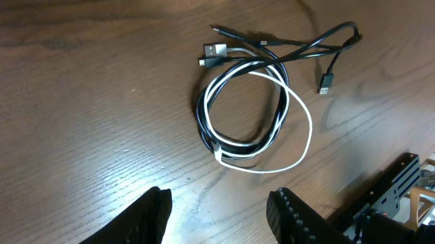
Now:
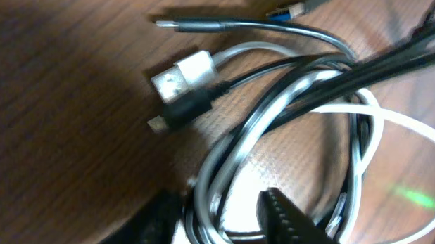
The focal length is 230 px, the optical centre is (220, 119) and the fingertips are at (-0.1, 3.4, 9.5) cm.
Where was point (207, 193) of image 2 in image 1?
[211, 91]
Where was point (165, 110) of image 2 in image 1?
[205, 58]
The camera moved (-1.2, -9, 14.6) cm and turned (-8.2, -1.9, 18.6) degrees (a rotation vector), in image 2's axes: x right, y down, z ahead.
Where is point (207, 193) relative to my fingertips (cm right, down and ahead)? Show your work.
Same point in image 1: (211, 91)
Lens distortion: small
Corrected for the turn = (211, 91) rotated by (8.2, 1.9, -18.6) degrees = (204, 61)
Shift in y = 61 - 193 = -132 px
Pixels from centre = 61 - 119 = -58 px
Depth = (focal length * move down - pixels from centre * move ahead) / shift = (230 * (-9) - (-58) * 14.6) / (-132) = (-2070 - (-846.8)) / (-132) = -1223.2 / (-132) = 9.3 cm
Right of the camera = (x - centre x) * depth / focal length = (207 - 220) * 9.3 / 230 = -0.5 cm
Down from the camera = (y - centre y) * depth / focal length = (193 - 119) * 9.3 / 230 = 3.0 cm
From the fingertips = (right, down, depth) - fingertips = (-0.5, 3.0, 9.3) - (-0.1, 3.4, 9.5) = (-0.4, -0.4, -0.2) cm
If I closed now, would that point be between the fingertips? yes
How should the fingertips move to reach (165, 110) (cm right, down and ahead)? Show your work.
Same point in image 1: (205, 58)
Lens distortion: small
Corrected for the turn = (205, 58) rotated by (8.2, 1.9, -18.6) degrees = (187, 29)
Shift in y = 29 - 110 = -81 px
Pixels from centre = 29 - 119 = -90 px
Depth = (focal length * move down - pixels from centre * move ahead) / shift = (230 * (-9) - (-90) * 14.6) / (-81) = (-2070 - (-1314)) / (-81) = -756 / (-81) = 9.3 cm
Right of the camera = (x - centre x) * depth / focal length = (165 - 220) * 9.3 / 230 = -2.2 cm
Down from the camera = (y - centre y) * depth / focal length = (110 - 119) * 9.3 / 230 = -0.4 cm
From the fingertips = (right, down, depth) - fingertips = (-2.2, -0.4, 9.3) - (-0.1, 3.4, 9.5) = (-2.1, -3.8, -0.2) cm
If I closed now, would that point be between the fingertips? no
